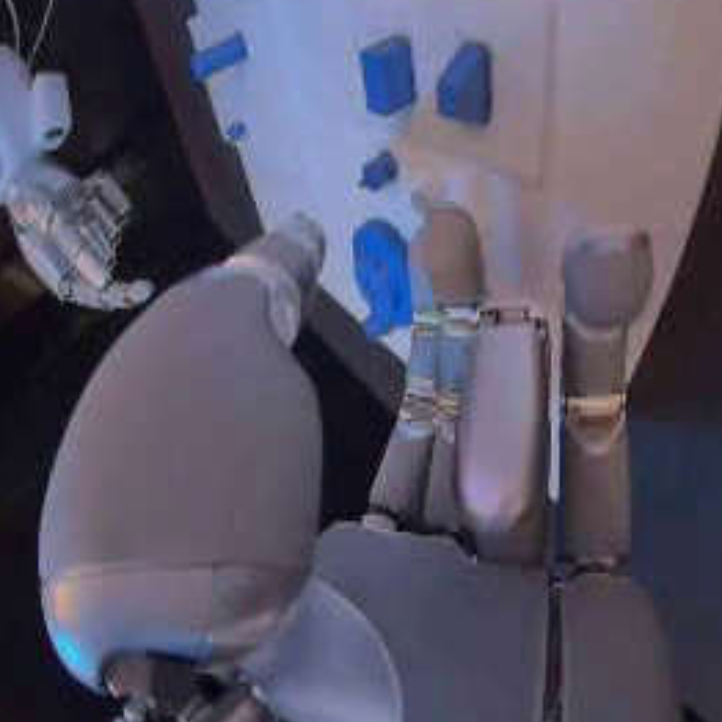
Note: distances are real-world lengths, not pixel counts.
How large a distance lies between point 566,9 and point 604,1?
1.2 centimetres

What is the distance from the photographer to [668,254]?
9.5 centimetres

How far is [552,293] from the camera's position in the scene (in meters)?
0.143

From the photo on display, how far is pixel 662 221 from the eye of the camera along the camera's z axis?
0.092m

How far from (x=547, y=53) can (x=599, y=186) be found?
3.8cm

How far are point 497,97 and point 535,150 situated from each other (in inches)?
0.76

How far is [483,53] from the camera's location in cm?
10.3

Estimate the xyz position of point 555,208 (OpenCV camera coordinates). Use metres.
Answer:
(0.071, -0.043, 0.122)

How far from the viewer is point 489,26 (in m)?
0.099

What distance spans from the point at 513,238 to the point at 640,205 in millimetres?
56

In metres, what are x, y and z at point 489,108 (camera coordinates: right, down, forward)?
(0.044, -0.068, 0.113)

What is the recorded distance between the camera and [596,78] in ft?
0.284

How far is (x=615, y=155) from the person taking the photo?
3.72 inches

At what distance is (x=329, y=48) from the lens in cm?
16.8

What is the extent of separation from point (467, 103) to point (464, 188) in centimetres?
4.7

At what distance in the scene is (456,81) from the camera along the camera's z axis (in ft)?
0.341

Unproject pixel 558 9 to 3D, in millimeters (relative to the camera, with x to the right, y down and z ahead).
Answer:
(59, -81, 83)

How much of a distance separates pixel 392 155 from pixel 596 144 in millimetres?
103
